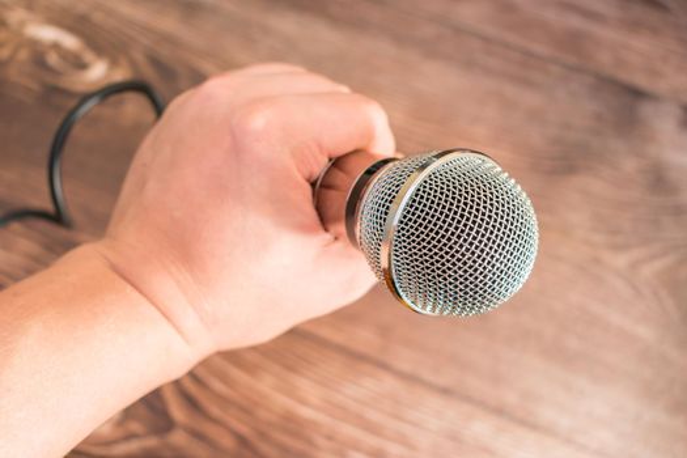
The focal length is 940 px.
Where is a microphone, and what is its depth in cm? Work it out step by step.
Pixel: (433, 225)
Edges: (318, 181), (533, 264)
Apparent span = √((533 − 318)² + (264 − 181)²) = 230 px
True span ≈ 6.6 cm
Distance = focal length × true span / apparent span = 940 × 6.6 / 230 = 27.0 cm
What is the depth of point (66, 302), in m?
0.321
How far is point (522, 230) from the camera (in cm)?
26.7
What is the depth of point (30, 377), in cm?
30.7
